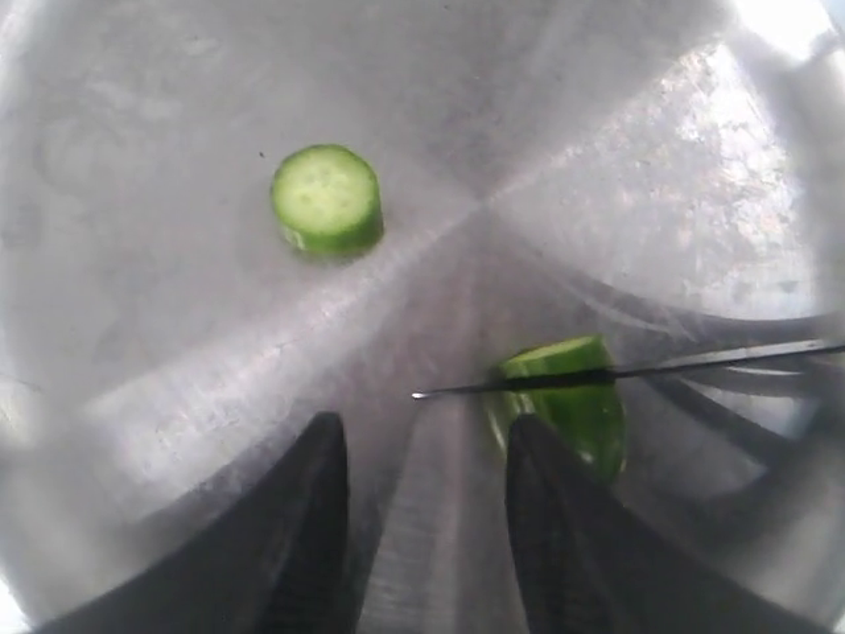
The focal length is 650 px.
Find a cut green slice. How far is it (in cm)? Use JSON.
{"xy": [326, 197], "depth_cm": 15.0}
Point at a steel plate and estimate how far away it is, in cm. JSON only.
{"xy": [147, 344], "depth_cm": 14.1}
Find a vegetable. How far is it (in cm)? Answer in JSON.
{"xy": [571, 406], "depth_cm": 14.1}
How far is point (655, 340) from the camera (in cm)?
16.8
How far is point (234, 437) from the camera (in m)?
0.138
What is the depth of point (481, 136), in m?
0.177
